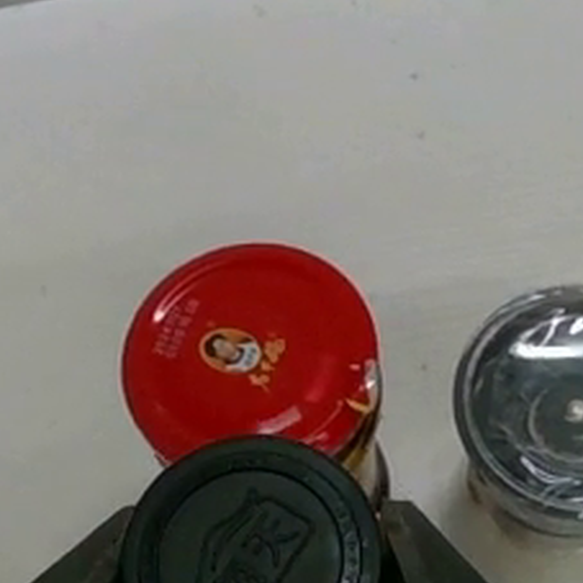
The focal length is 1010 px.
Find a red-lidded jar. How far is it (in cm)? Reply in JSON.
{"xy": [255, 337], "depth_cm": 25.4}
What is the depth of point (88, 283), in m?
0.42
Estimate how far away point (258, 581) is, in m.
0.12
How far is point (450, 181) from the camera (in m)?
0.42
